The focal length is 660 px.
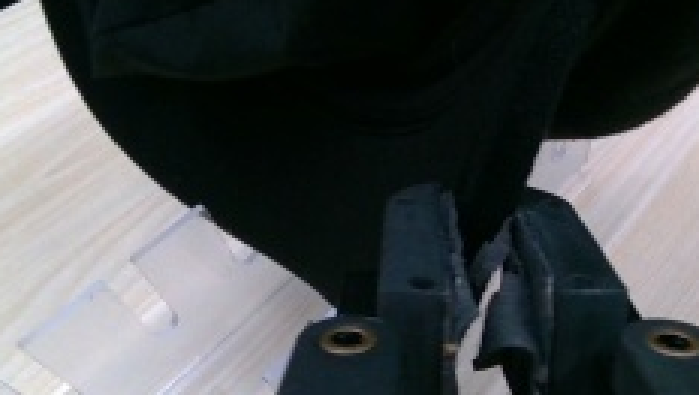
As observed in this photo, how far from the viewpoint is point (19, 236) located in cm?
32.2

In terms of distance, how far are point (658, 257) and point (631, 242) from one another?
0.013 m

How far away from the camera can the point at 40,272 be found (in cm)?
30.6

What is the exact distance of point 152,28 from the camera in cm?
15.8

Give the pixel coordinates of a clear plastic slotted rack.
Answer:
(67, 345)

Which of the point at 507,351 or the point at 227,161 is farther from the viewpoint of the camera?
the point at 227,161

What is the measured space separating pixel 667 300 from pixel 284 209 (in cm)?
16.2

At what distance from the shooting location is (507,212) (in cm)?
9.9

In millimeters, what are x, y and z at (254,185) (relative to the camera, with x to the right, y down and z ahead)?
(-28, -4, 199)

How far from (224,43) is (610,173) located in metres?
0.212

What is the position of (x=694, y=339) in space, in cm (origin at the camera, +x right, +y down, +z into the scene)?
(3.9, 1.6, 6.9)

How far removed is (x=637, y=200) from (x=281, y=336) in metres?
0.168

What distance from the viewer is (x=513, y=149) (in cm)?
9.1

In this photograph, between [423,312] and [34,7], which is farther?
[34,7]

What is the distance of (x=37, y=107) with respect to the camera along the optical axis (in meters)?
0.387

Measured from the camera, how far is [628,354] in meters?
0.068

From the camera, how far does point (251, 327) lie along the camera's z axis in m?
0.268
